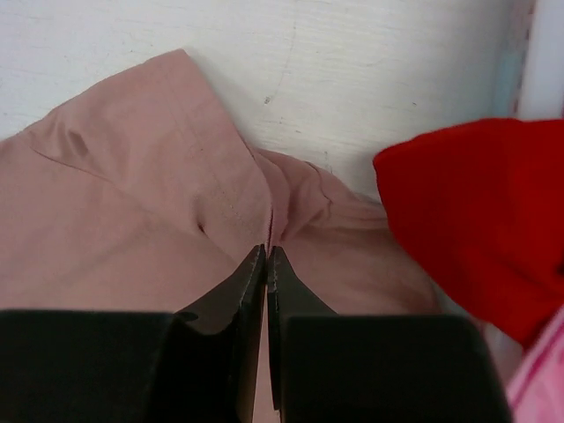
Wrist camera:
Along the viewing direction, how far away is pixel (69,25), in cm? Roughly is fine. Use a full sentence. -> Pixel (69,25) appears at a camera distance of 22 cm.
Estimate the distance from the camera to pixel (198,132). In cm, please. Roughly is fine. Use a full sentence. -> The distance from the camera to pixel (198,132) comes out to 22 cm.
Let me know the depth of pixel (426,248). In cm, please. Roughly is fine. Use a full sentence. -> The distance from the camera to pixel (426,248) is 14 cm.
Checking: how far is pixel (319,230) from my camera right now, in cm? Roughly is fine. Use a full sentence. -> In camera coordinates, pixel (319,230) has a depth of 22 cm.
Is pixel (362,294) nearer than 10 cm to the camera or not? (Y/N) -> N
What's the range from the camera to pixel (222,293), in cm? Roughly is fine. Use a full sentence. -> As far as I can tell, pixel (222,293) is 9 cm from the camera.
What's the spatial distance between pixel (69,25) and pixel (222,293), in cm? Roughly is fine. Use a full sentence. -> A straight line from pixel (69,25) to pixel (222,293) would be 23 cm long.
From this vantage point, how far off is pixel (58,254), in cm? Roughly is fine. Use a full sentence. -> Seen from the camera, pixel (58,254) lies at a depth of 23 cm.
